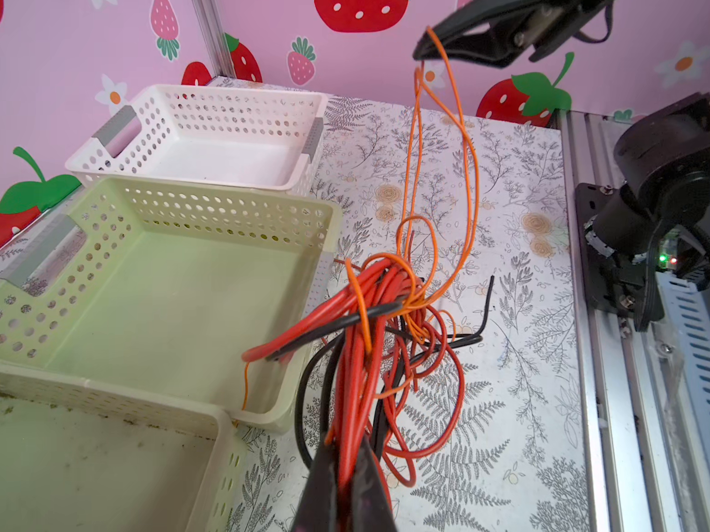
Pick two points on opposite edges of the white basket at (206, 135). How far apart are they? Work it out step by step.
Real size ≈ 30.4 cm
Edges: (95, 133), (319, 144)
Size in pixels = √((319 - 95)² + (144 - 133)²) = 224 px
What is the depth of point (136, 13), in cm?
53.8
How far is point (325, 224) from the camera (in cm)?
34.5
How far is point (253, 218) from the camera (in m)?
0.36
